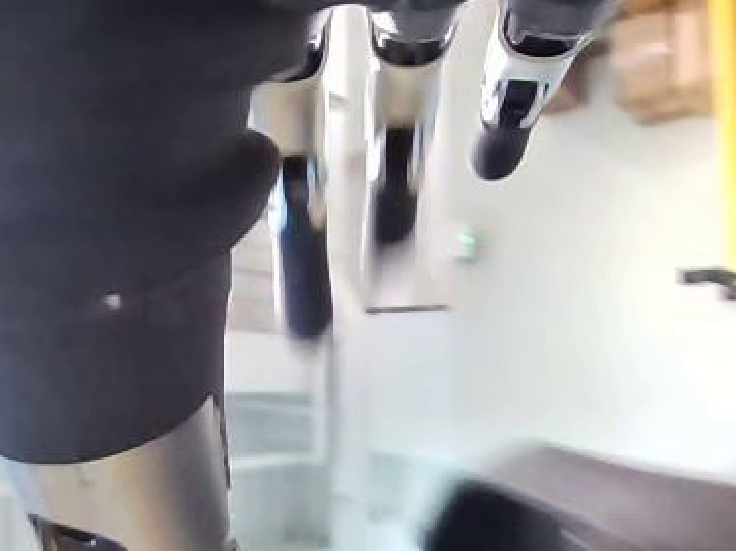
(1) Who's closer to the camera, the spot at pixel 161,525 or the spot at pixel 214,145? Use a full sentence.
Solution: In the depth comparison of the spot at pixel 161,525 and the spot at pixel 214,145, the closer one is the spot at pixel 214,145.
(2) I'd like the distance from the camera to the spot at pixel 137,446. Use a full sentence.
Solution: The spot at pixel 137,446 is at a depth of 6.8 cm.
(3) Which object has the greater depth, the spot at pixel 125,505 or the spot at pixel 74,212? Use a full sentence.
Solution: In terms of distance to the camera, between the spot at pixel 125,505 and the spot at pixel 74,212 the larger belongs to the spot at pixel 125,505.
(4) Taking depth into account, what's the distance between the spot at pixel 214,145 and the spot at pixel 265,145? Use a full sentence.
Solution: The distance from the spot at pixel 214,145 to the spot at pixel 265,145 is 0.8 cm.
